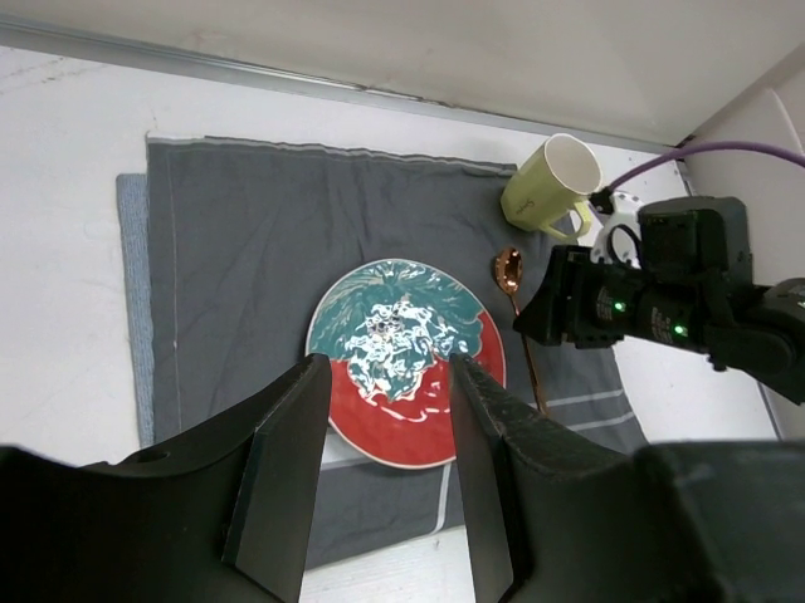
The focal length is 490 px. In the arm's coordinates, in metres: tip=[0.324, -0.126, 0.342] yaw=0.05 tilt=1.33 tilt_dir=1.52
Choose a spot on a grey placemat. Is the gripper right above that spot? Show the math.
Grey placemat: at (244, 212)
Where the gripper would land: (260, 470)
Error right in the image ≈ -0.046 m
Error up in the image ≈ 0.249 m
Image right, in the arm's axes = (cos(yaw), sin(yaw)) = (cos(0.05), sin(0.05)) = (0.999, 0.050)
Image up, in the arm's axes = (-sin(yaw), cos(yaw)) = (-0.050, 0.999)
Move = error right × image right + error up × image up = -0.046 × (0.999, 0.050) + 0.249 × (-0.050, 0.999) = (-0.058, 0.246) m
Target = tip + move = (0.324, -0.126) + (-0.058, 0.246) = (0.266, 0.120) m
Distance to move = √((-0.058)² + 0.246²) = 0.253 m
Lined up (within 0.02 m)? 0.253 ≥ 0.02, so no
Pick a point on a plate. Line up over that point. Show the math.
Plate: at (390, 323)
Where the gripper would land: (260, 470)
Error right in the image ≈ 0.115 m
Error up in the image ≈ 0.151 m
Image right, in the arm's axes = (cos(yaw), sin(yaw)) = (cos(0.05), sin(0.05)) = (0.999, 0.050)
Image up, in the arm's axes = (-sin(yaw), cos(yaw)) = (-0.050, 0.999)
Move = error right × image right + error up × image up = 0.115 × (0.999, 0.050) + 0.151 × (-0.050, 0.999) = (0.107, 0.157) m
Target = tip + move = (0.324, -0.126) + (0.107, 0.157) = (0.431, 0.031) m
Distance to move = √(0.107² + 0.157²) = 0.190 m
Already lined up (within 0.02 m)? 0.190 ≥ 0.02, so no
